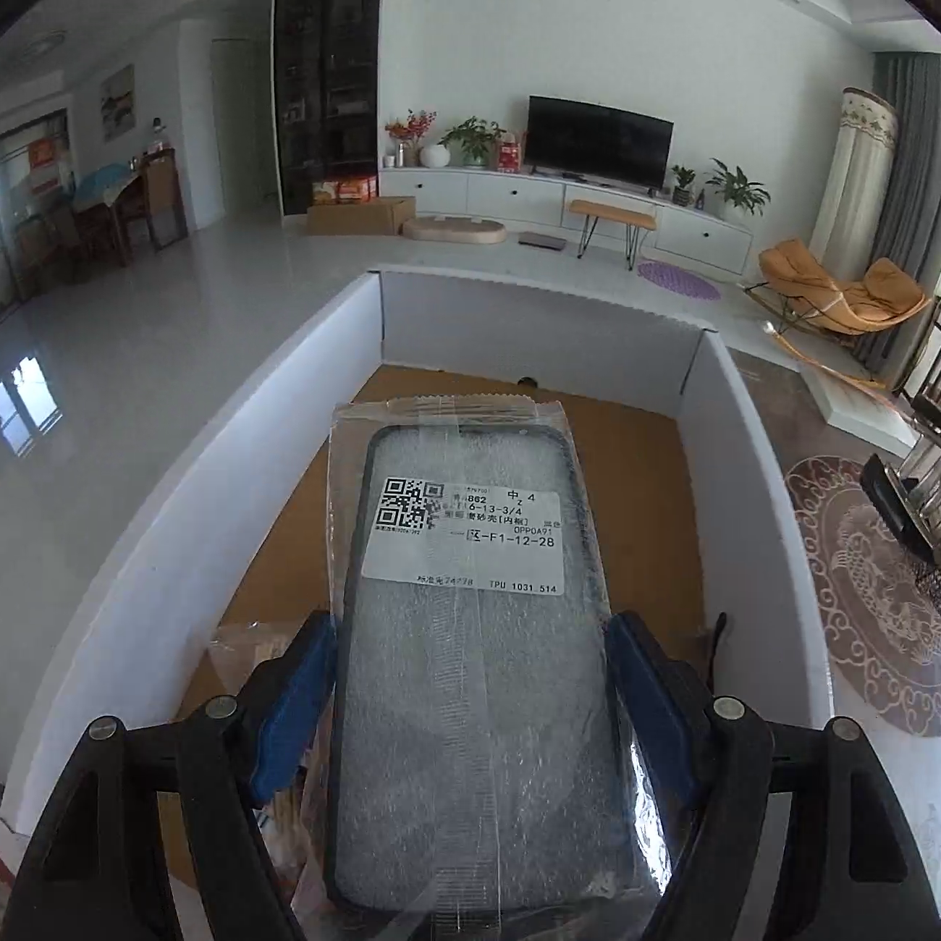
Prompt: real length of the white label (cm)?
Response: 5.5 centimetres

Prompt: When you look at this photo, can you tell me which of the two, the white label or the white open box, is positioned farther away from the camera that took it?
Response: the white open box

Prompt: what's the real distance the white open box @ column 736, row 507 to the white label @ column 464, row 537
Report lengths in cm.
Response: 19.4 centimetres

